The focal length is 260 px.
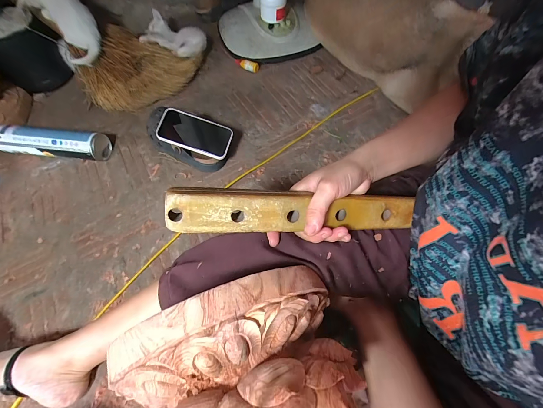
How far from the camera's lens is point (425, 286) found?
0.293 metres

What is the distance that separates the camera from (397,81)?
0.621 m

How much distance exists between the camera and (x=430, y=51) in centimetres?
55.4

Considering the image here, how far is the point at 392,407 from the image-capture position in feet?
0.923

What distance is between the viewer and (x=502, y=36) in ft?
0.797

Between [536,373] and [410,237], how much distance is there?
0.550ft

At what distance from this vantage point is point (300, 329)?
262 millimetres

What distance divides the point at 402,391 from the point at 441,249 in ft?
0.545

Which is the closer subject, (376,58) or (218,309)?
(218,309)

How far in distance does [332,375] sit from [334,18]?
81.4cm

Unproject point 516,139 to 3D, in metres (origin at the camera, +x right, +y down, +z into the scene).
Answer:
(0.187, -0.049, 0.199)

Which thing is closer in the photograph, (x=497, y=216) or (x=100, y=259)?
(x=497, y=216)

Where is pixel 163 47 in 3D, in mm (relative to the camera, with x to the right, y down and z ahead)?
(-307, -443, 737)

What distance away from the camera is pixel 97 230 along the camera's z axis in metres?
0.543

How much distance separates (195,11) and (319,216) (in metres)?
0.947

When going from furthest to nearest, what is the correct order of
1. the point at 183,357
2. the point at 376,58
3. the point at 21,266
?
the point at 376,58 → the point at 21,266 → the point at 183,357

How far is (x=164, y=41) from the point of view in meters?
0.742

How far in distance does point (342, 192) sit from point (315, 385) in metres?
0.176

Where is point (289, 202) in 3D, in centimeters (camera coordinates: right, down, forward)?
(1.9, -0.1, 27.5)

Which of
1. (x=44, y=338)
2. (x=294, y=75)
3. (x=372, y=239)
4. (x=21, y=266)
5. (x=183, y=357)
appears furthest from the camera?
(x=294, y=75)

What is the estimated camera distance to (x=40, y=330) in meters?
0.455

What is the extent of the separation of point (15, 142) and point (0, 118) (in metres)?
0.137

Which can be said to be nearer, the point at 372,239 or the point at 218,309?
the point at 218,309
